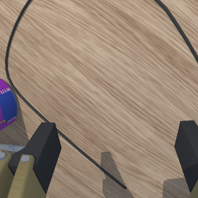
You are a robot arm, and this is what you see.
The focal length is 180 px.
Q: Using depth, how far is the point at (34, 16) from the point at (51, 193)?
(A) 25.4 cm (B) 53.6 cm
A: A
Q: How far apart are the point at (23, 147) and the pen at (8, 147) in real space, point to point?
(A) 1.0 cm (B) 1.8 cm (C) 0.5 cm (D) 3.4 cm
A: D
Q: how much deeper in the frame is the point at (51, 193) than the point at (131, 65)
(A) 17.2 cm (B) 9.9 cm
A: B
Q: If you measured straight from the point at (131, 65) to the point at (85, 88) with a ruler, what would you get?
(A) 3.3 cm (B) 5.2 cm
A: B
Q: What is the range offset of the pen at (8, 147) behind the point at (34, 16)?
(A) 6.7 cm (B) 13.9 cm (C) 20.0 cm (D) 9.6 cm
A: A
